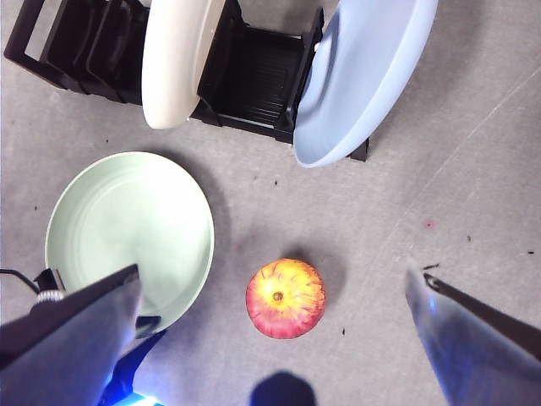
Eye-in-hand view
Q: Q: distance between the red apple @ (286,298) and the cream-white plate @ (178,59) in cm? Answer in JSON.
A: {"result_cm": 20.9}
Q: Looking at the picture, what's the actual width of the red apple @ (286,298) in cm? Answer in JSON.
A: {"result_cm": 6.9}
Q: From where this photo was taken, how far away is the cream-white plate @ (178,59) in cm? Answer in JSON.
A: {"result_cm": 27.7}
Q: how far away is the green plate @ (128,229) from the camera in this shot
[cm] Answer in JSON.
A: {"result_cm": 43.3}
